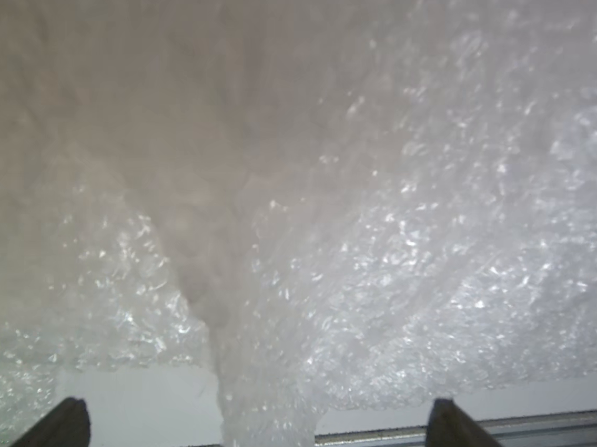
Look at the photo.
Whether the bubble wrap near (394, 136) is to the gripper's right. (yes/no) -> yes
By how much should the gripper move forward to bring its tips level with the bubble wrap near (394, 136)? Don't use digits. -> five centimetres
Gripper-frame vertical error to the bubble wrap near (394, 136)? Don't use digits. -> six centimetres up
